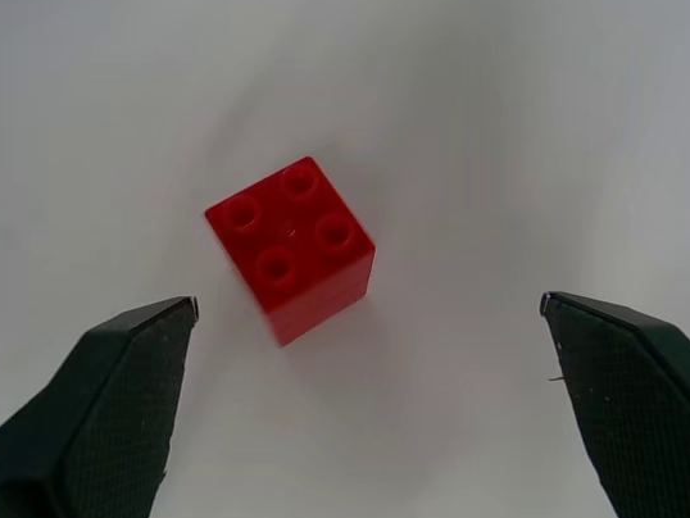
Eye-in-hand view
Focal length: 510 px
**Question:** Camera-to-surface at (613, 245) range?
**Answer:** approx. 158 mm

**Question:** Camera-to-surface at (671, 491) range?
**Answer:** approx. 65 mm

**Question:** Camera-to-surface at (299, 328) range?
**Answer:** approx. 137 mm

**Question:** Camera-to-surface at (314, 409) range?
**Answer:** approx. 138 mm

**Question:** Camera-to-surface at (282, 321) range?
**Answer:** approx. 124 mm

